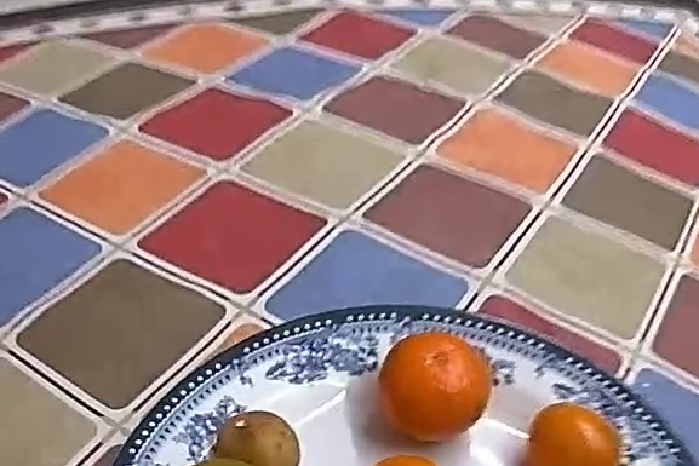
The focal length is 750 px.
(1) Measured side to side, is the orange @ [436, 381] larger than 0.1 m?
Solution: no
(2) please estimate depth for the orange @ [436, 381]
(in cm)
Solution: ~25.1 cm
